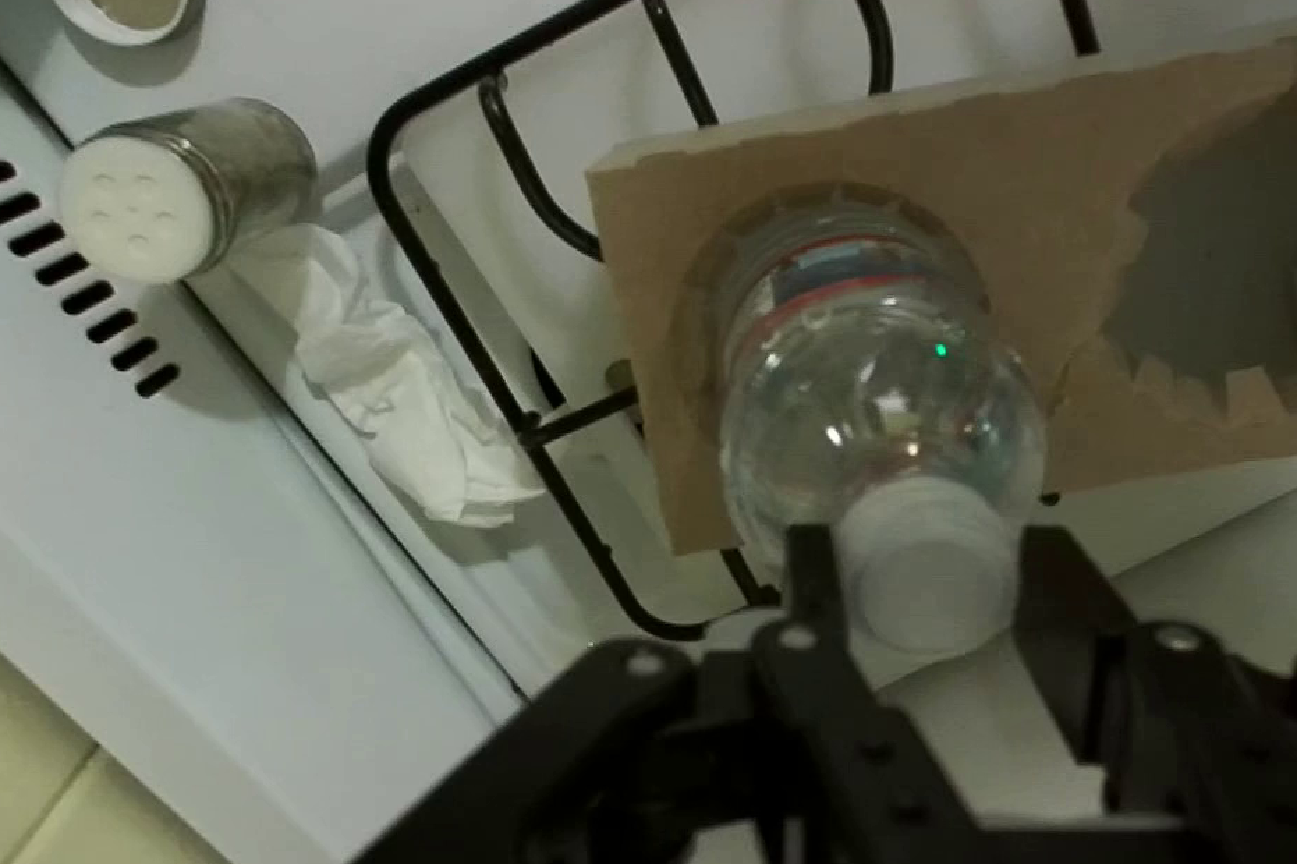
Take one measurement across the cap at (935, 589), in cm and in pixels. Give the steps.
True size ≈ 2.9 cm
Edges: (911, 476), (950, 655)
Size in the image = √((950 − 911)² + (655 − 476)²) = 183 px
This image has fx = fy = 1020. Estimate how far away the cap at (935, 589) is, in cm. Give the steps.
Distance = focal length × true size ÷ size in the image = 1020 × 2.9 ÷ 183 = 16.2 cm
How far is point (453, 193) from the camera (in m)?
0.356
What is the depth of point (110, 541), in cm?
31.8
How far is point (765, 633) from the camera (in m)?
0.128
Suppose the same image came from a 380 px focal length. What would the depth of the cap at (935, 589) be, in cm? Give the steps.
Distance = focal length × true size ÷ size in the image = 380 × 2.9 ÷ 183 = 6.0 cm
